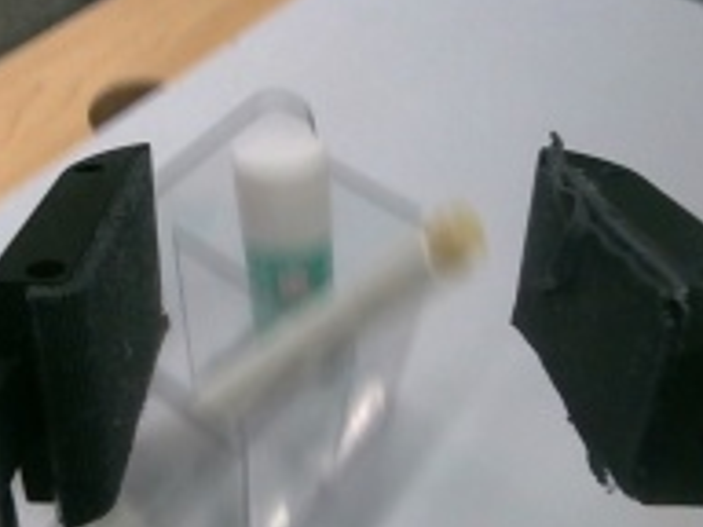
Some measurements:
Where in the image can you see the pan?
I don't see any pan in this image.

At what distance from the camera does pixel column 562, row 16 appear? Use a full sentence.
From the lens, pixel column 562, row 16 is about 43.8 centimetres away.

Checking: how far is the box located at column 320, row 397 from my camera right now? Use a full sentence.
The camera is separated from the box located at column 320, row 397 by 18.9 centimetres.

